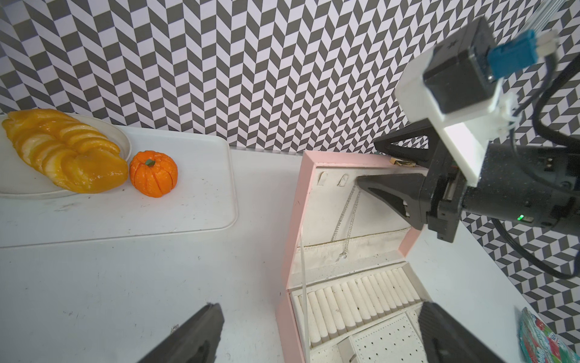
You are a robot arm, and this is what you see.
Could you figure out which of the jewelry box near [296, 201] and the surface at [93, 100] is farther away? surface at [93, 100]
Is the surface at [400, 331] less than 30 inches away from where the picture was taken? yes
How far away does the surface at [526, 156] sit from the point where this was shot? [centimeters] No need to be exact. 14
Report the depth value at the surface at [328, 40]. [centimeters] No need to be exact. 45
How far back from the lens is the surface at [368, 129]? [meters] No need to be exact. 0.66
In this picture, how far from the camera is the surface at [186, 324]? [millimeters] 74
